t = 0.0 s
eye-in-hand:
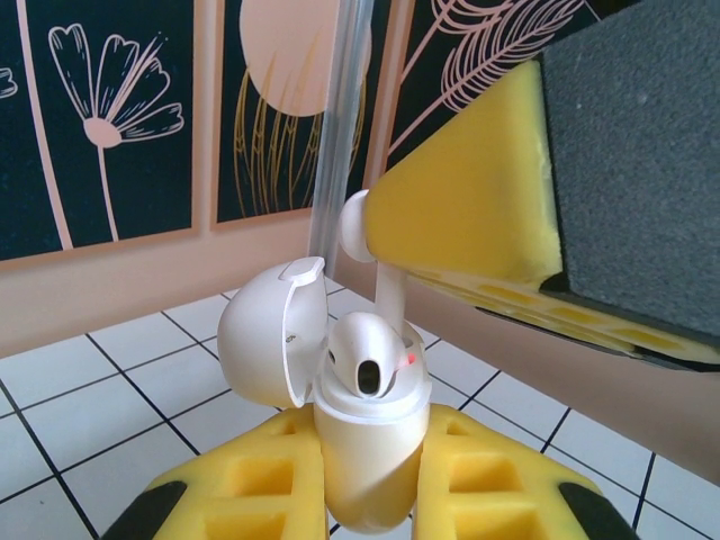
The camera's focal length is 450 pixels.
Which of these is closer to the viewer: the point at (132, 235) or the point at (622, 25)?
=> The point at (622, 25).
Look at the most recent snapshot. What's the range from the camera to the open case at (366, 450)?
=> About 0.070 m.
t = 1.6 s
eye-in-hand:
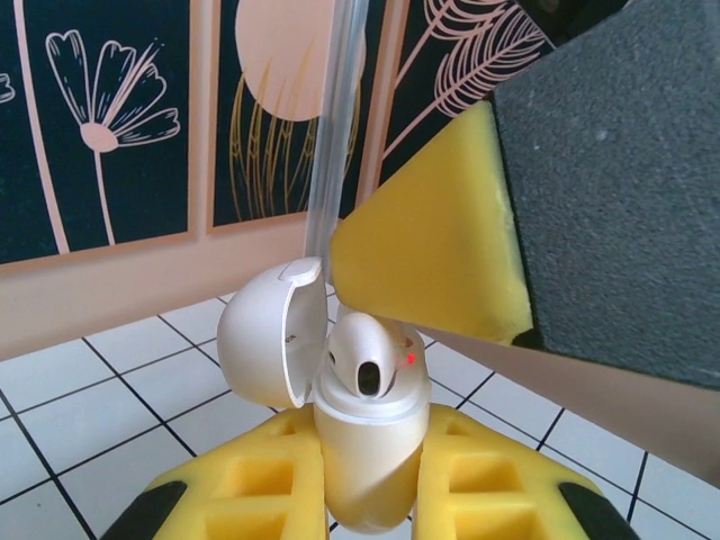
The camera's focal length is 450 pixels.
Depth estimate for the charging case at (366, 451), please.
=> About 0.069 m.
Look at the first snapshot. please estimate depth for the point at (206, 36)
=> About 0.556 m.
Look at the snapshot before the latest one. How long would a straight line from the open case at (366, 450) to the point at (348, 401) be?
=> About 0.008 m.
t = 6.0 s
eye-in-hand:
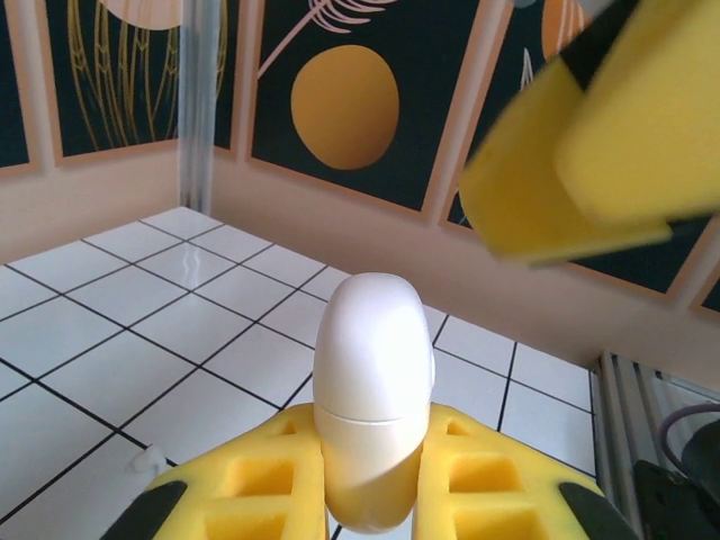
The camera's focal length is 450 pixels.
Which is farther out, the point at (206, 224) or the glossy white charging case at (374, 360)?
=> The point at (206, 224).
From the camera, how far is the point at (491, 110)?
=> About 0.591 m.
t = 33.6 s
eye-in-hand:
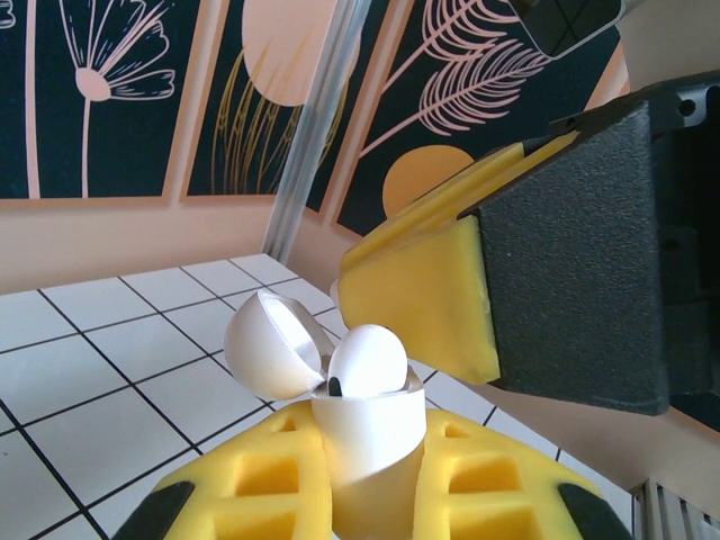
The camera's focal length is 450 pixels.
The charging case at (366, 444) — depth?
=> About 0.072 m.
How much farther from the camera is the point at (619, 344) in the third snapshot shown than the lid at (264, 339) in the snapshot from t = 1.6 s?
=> 0.567 m.
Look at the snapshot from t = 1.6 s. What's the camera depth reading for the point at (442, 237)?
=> About 0.067 m.
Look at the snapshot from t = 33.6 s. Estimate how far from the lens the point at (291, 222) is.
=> About 0.872 m.
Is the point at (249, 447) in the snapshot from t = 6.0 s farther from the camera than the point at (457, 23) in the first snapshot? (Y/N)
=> N.
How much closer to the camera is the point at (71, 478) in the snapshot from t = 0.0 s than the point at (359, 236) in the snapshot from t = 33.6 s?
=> 0.438 m.
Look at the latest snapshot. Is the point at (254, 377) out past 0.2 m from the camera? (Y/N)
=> N.
